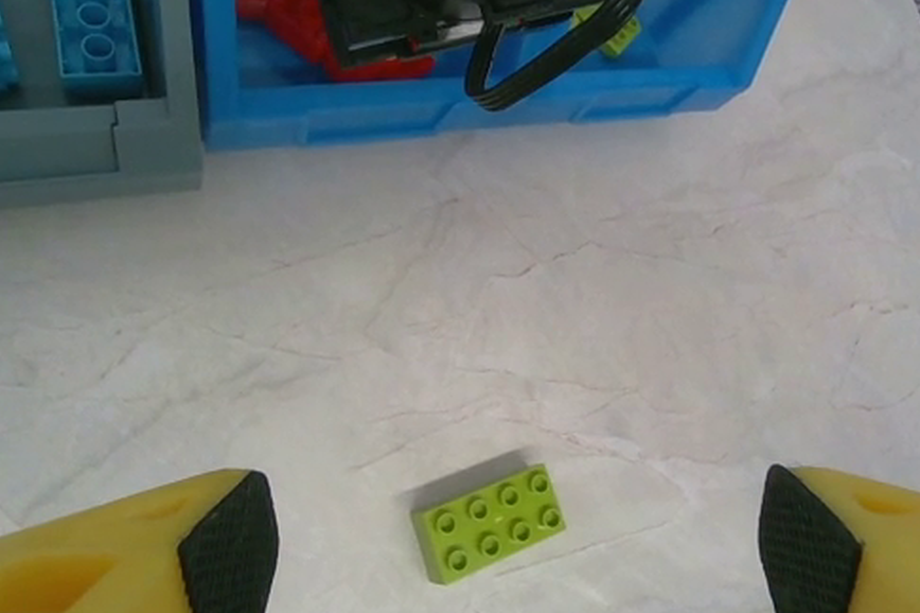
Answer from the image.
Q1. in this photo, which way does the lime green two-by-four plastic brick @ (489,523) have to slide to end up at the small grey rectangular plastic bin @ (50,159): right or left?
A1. left

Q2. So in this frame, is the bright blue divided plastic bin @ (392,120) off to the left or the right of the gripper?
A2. left

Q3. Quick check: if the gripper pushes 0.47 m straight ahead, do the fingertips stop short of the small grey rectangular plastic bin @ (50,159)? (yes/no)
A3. no

